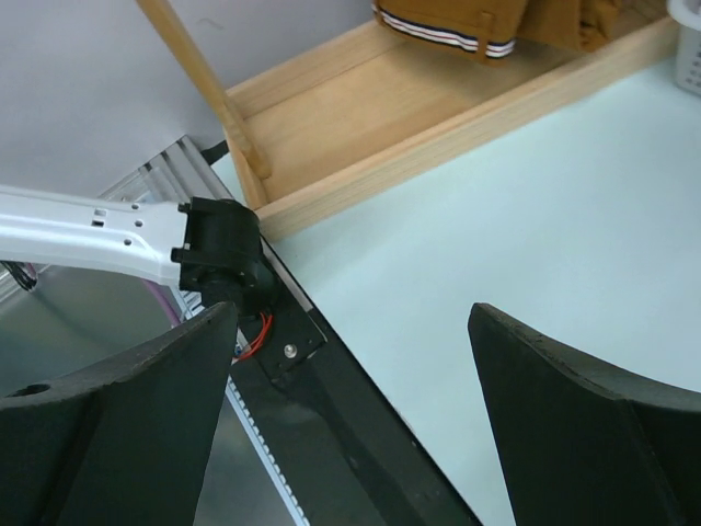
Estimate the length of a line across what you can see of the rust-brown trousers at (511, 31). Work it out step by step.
Actual size ≈ 22.9 cm
Endpoints: (394, 31), (609, 31)
Size in the image = 609 - 394 = 215 px
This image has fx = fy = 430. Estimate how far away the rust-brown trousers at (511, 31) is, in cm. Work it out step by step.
Depth = focal length × actual size / size in the image = 430 × 22.9 / 215 = 45.8 cm
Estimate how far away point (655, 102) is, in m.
0.49
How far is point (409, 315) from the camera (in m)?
0.45
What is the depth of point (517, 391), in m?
0.11
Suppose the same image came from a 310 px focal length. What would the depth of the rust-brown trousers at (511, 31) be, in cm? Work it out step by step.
Depth = focal length × actual size / size in the image = 310 × 22.9 / 215 = 33.0 cm
